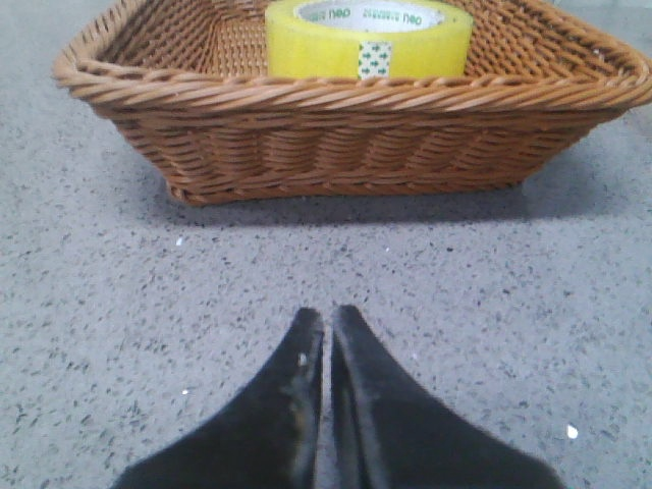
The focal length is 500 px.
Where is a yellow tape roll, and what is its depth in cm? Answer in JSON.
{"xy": [318, 38], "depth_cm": 23.6}
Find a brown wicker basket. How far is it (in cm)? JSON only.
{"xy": [191, 127], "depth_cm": 19.1}
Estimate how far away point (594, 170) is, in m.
0.275
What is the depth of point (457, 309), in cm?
18.6
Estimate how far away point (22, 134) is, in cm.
28.8
